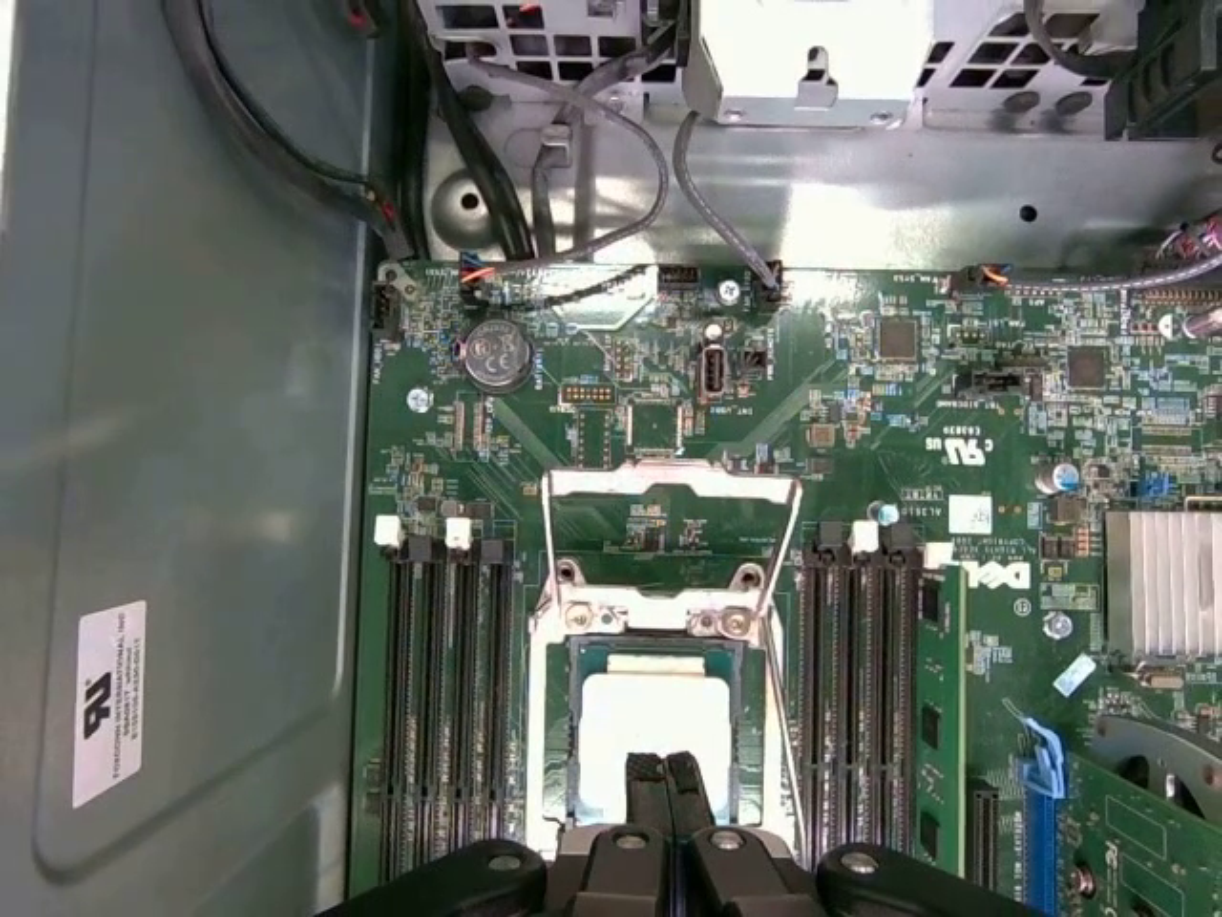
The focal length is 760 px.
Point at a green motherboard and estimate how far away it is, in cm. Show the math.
Pixel: (927, 472)
Edges: (362, 574), (1181, 598)
Apparent size = √((1181 - 362)² + (598 - 574)²) = 819 px
Real size ≈ 24.0 cm
Distance from the camera = focal length · real size / apparent size = 760 · 24.0 / 819 = 22.3 cm
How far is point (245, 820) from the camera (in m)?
0.169
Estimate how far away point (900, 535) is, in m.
0.209
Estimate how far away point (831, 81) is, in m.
0.154
